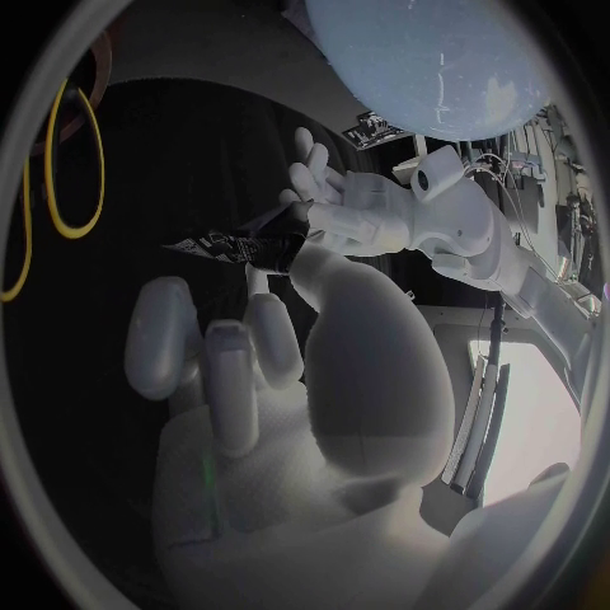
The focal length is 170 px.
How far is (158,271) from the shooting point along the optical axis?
35.5cm

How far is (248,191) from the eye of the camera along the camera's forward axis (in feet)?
1.834

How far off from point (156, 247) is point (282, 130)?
69.7 cm

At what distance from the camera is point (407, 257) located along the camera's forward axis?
8.169 ft

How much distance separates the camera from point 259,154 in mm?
577

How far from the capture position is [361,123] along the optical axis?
355 millimetres

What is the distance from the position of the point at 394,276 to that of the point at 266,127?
9.195 ft

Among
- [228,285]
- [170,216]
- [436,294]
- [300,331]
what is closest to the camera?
[170,216]

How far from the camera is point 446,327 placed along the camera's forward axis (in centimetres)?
189.2

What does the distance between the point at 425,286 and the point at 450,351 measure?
3.840 ft

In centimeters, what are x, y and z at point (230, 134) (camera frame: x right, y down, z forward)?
(-25.0, -49.0, 46.7)

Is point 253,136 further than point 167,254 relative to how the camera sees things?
Yes

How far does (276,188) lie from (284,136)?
252 mm

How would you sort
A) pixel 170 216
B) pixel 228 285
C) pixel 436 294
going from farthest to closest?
pixel 436 294, pixel 228 285, pixel 170 216

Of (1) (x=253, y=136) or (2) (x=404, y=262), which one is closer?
(1) (x=253, y=136)

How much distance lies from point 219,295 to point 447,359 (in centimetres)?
228.4

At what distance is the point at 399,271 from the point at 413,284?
1.036ft

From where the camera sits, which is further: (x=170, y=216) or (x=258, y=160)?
(x=258, y=160)

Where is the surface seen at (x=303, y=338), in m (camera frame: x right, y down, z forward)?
(0.015, 0.141, 0.875)

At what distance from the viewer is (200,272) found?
455 mm

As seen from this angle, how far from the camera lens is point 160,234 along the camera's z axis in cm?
34.9

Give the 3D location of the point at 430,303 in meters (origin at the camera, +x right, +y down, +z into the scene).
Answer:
(2.268, -0.019, 2.479)

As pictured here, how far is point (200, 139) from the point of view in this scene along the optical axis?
1.274 ft
